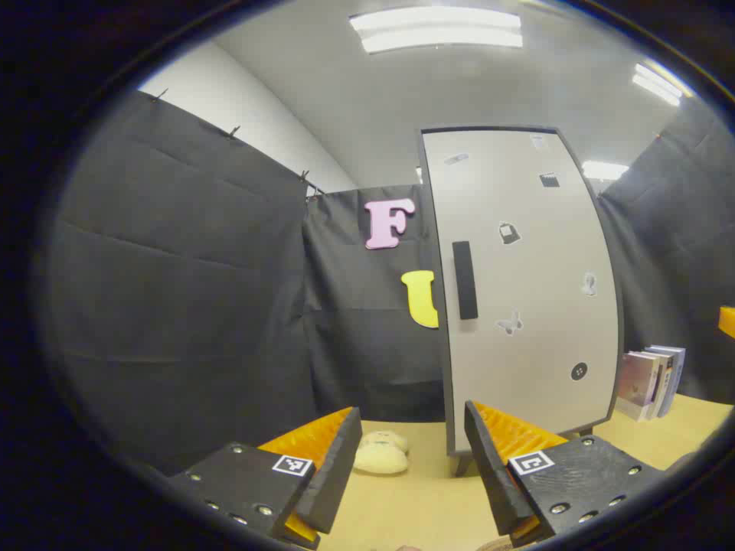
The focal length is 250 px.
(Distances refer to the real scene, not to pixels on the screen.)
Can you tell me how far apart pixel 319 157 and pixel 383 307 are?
8.049 feet

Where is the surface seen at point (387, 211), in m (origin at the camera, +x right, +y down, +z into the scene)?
(0.105, -0.417, 1.360)

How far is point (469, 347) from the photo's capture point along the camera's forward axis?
0.404 m

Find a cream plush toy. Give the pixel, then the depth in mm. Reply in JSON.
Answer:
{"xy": [382, 453], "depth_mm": 447}

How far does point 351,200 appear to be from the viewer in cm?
146.8

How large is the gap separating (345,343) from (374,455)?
674 millimetres

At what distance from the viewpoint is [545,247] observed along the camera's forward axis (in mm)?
372

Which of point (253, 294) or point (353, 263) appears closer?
point (253, 294)

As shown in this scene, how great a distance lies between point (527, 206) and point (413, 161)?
3.101m

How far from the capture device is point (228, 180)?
90.3 centimetres

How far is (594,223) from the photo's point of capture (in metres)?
0.324

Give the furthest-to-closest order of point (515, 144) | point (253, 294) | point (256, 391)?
point (253, 294) → point (256, 391) → point (515, 144)

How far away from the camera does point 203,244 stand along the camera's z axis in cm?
76.4

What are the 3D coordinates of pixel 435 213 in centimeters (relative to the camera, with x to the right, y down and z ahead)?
(13.7, -14.8, 47.8)

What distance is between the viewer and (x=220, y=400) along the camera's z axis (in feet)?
2.091

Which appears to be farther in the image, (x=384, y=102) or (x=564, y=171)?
(x=384, y=102)

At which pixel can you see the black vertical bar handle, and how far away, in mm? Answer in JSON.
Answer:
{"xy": [464, 281], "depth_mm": 425}

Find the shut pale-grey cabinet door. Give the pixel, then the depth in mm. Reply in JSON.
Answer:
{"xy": [530, 290], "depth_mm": 376}

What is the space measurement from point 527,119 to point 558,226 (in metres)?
2.544

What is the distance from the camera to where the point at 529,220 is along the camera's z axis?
39.5 centimetres
